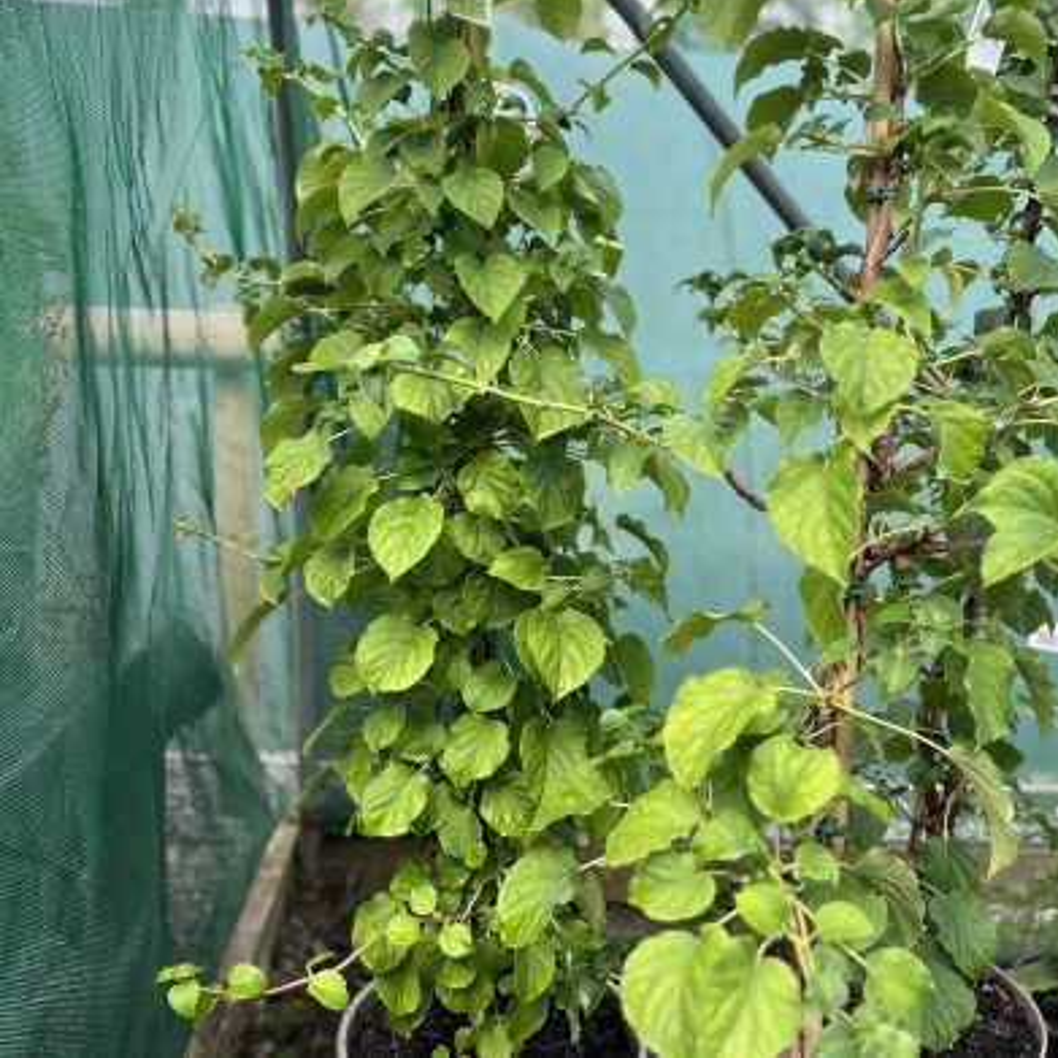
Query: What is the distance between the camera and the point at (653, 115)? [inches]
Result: Maybe 108.1 inches.
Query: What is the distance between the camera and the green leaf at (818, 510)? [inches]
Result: Maybe 60.2 inches.
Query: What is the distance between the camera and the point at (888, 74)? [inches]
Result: Maybe 66.6 inches.
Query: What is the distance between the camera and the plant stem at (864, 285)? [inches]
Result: Maybe 67.8 inches.
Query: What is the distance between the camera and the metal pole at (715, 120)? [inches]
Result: Maybe 95.7 inches.
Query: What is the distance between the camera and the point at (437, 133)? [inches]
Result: Maybe 73.2 inches.
